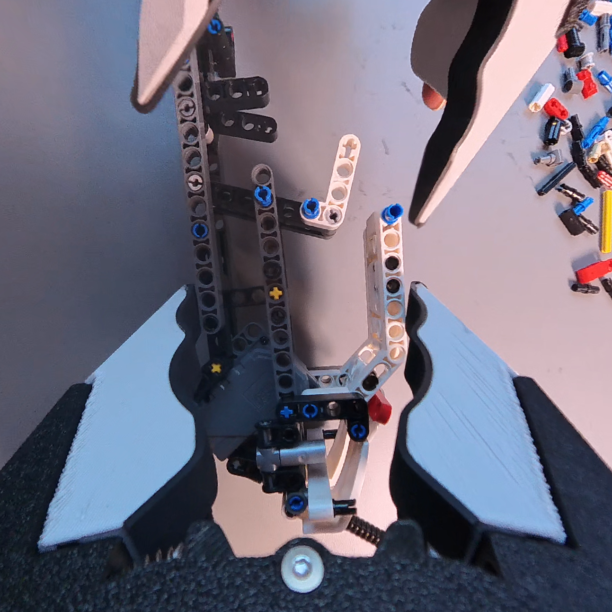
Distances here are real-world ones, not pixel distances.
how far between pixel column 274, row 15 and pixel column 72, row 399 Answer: 0.216 meters
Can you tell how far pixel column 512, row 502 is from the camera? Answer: 0.062 meters
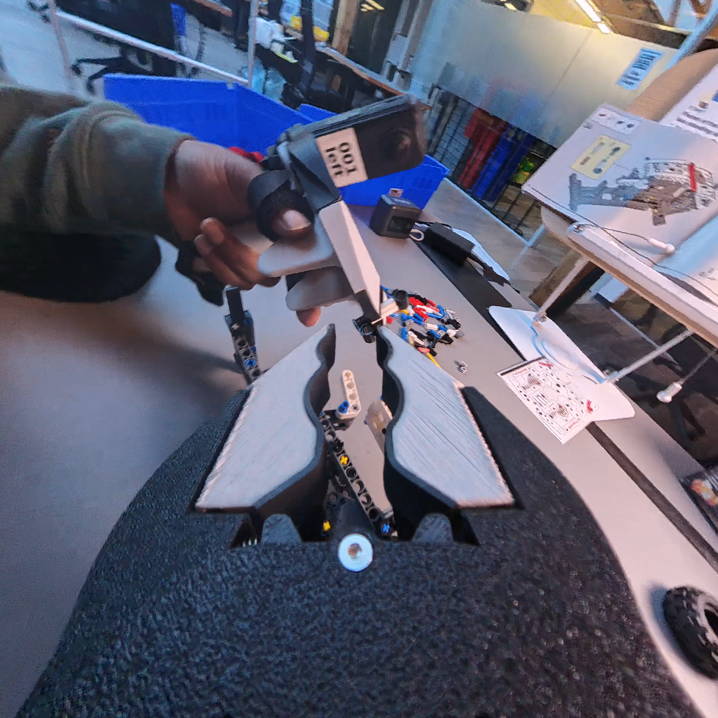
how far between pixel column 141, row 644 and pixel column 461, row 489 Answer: 0.059 meters
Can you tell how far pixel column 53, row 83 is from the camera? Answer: 2.060 meters
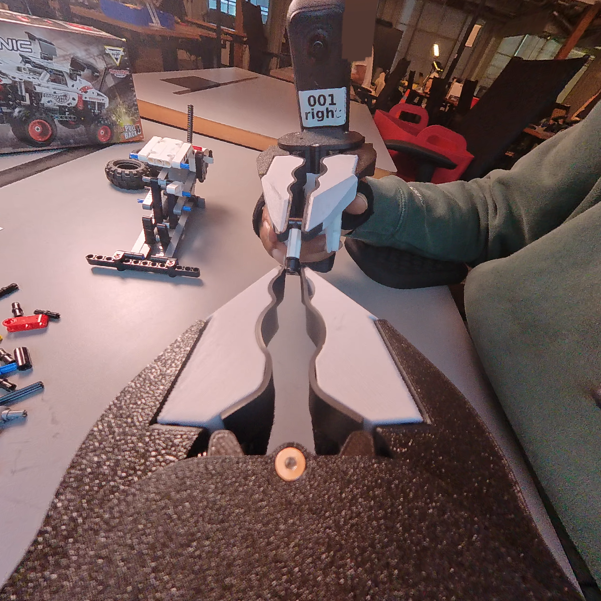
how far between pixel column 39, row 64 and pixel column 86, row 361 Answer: 0.432 meters
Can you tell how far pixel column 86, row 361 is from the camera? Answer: 0.191 meters
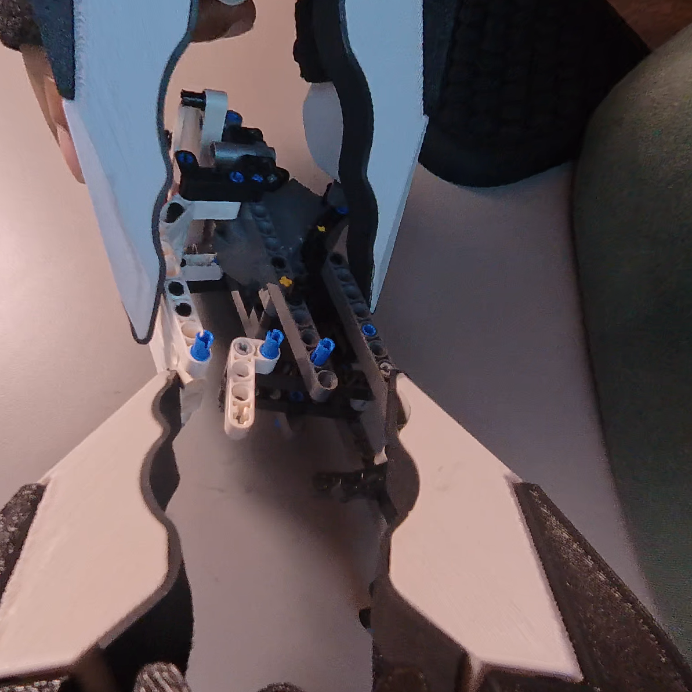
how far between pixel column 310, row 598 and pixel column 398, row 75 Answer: 0.179 meters
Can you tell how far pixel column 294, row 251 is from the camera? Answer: 0.189 meters
